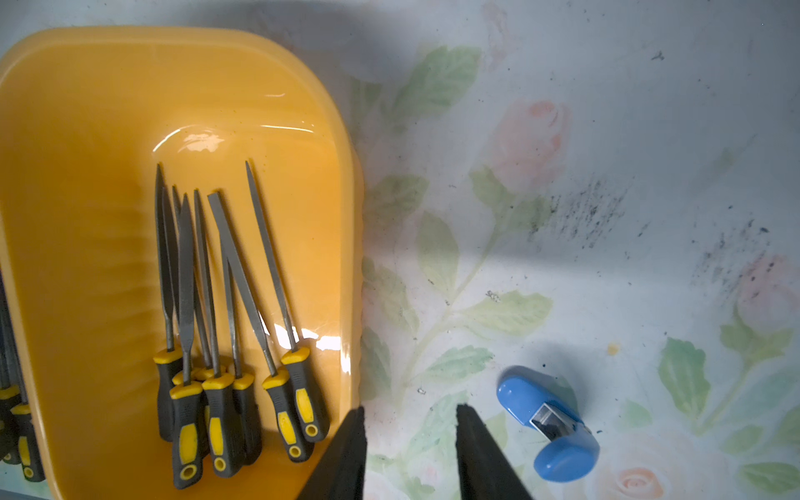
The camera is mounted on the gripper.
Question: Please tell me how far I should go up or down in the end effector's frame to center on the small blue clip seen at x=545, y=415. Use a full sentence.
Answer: The up/down move of the end effector in its own frame that lines it up with the small blue clip seen at x=545, y=415 is 72 millimeters down.

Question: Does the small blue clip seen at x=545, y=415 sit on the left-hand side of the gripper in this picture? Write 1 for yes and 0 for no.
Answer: 0

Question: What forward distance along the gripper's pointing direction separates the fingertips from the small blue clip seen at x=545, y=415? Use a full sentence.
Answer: The approach-axis offset between the TCP and the small blue clip seen at x=545, y=415 is 55 millimeters.

